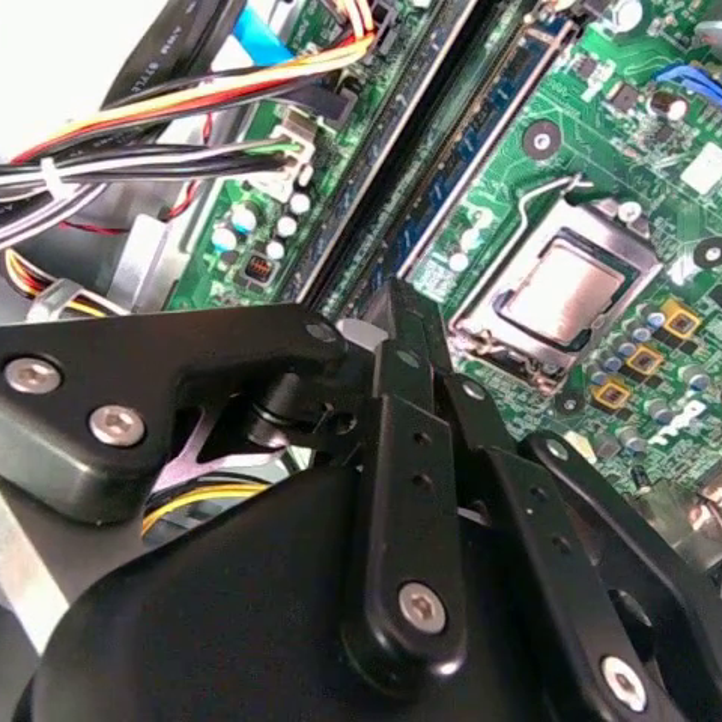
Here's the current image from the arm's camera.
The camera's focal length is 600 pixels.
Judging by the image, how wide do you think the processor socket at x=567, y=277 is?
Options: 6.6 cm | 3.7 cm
6.6 cm
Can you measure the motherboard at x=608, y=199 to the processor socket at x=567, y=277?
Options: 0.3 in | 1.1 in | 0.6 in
1.1 in
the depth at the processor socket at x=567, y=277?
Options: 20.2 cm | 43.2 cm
20.2 cm
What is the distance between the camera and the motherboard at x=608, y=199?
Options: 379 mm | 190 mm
190 mm
